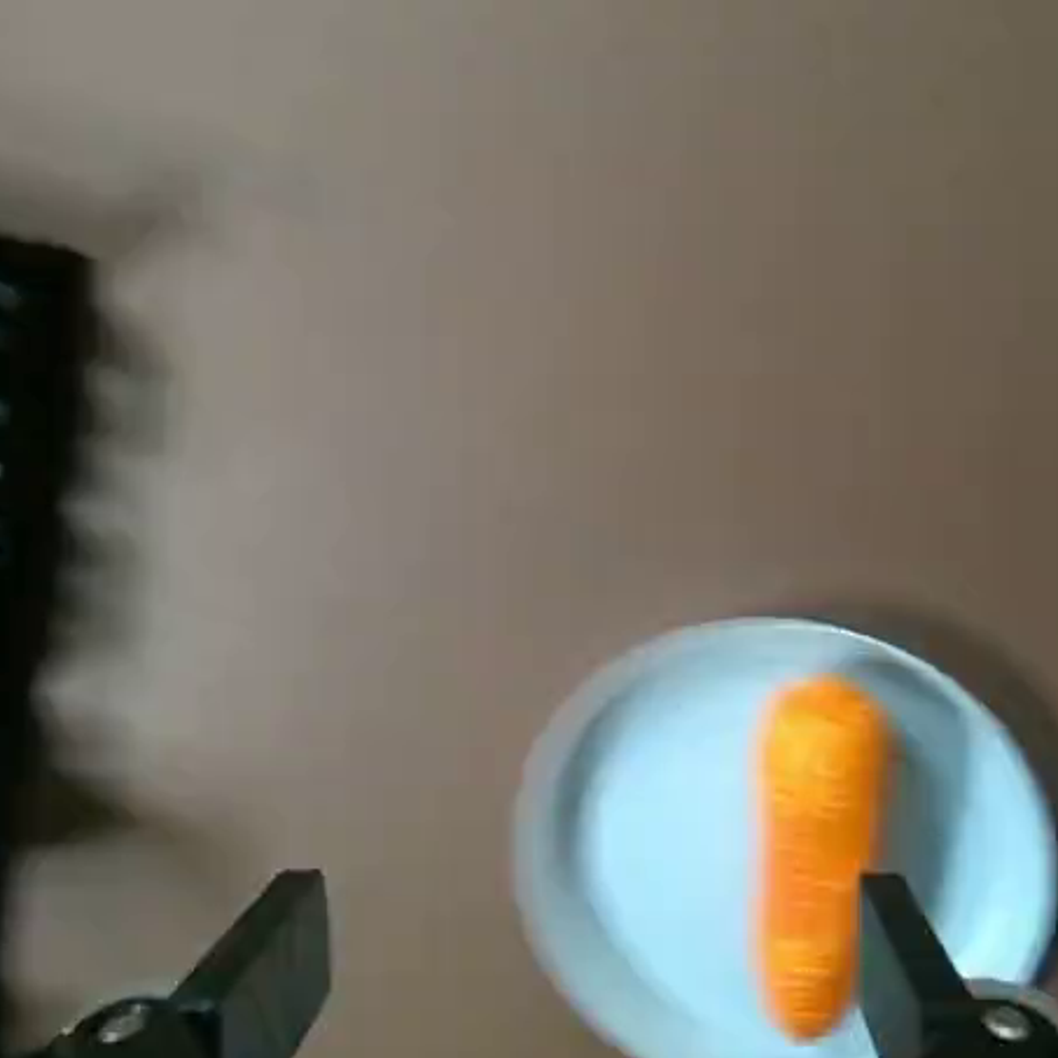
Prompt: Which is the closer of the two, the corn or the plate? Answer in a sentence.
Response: The closer one is the corn.

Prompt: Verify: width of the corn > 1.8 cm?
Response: Yes.

